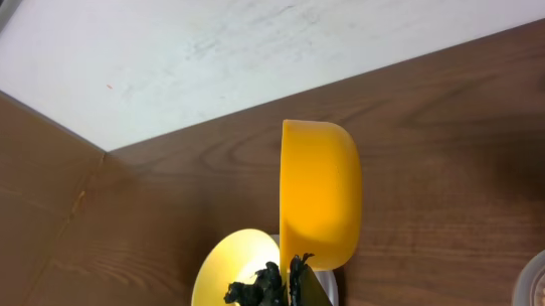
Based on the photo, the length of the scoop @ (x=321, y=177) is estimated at 55 mm.
